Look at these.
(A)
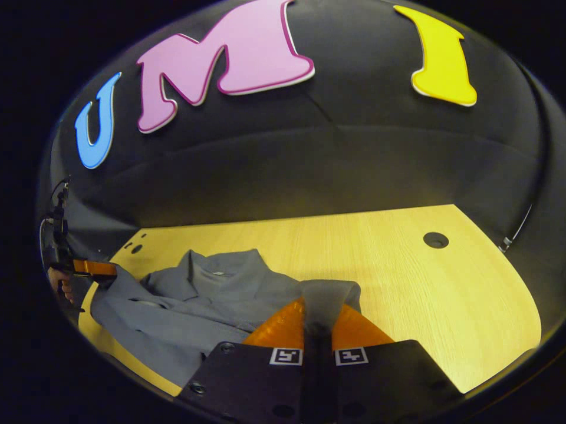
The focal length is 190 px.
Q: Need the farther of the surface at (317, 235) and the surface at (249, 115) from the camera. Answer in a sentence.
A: The more distant is the surface at (317, 235).
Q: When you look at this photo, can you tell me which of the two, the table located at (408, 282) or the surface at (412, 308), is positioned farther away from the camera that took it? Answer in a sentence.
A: The more distant is the table located at (408, 282).
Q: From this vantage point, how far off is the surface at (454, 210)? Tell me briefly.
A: Roughly 0.332 meters from the viewpoint.
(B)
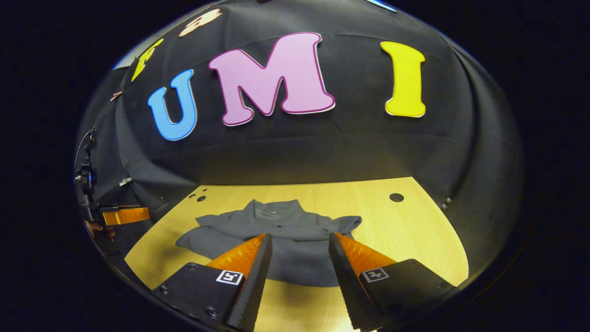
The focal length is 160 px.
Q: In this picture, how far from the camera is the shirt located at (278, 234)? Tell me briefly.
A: Approximately 0.368 meters.
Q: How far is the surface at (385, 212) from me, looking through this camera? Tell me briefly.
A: Looks like 0.391 meters.
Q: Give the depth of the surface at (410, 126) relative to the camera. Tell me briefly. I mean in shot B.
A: Somewhere near 0.392 meters.
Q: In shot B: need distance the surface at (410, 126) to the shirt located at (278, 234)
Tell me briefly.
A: Close to 0.567 meters.
